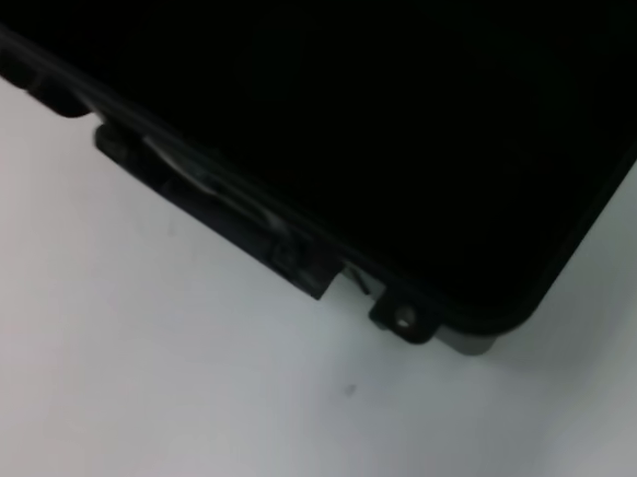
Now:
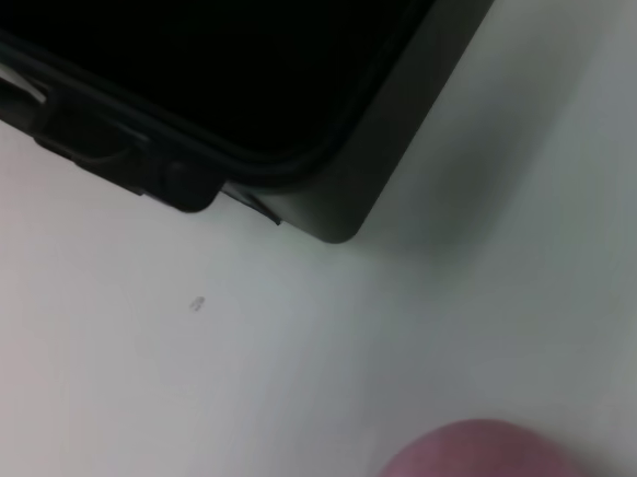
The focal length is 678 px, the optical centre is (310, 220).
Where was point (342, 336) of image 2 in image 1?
[466, 432]
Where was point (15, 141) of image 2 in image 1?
[203, 239]
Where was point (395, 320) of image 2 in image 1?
[512, 424]
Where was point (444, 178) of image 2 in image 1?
[558, 312]
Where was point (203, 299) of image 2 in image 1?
[353, 387]
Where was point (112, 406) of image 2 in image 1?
[271, 468]
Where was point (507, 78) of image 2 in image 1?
[613, 236]
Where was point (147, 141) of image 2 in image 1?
[383, 288]
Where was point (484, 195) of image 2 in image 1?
[590, 329]
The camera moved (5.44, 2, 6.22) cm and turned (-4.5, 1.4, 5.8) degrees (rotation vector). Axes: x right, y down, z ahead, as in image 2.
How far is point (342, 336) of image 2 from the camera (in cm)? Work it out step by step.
In image 1: (466, 432)
Lens distortion: small
Without the rotation = (466, 432) rotated by (4.5, -1.4, -5.8) degrees = (463, 358)
Disparity in x = 463 - 342 = 121 px
Pixels from centre = 463 - 310 = 153 px
Depth = (focal length * move right - pixels from centre * move ahead) / disparity = (678 * 5.44 - 153 * 6.22) / 121 = (3688.32 - 951.66) / 121 = 2736.66 / 121 = 22.6 cm
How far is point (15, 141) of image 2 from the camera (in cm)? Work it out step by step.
In image 1: (203, 239)
Lens distortion: small
Without the rotation = (203, 239) rotated by (4.5, -1.4, -5.8) degrees = (186, 197)
Disparity in x = 186 - 15 = 171 px
Pixels from centre = 186 - 310 = -124 px
Depth = (focal length * move right - pixels from centre * move ahead) / disparity = (678 * 5.44 - (-124) * 6.22) / 171 = (3688.32 - (-771.28)) / 171 = 4459.6 / 171 = 26.1 cm
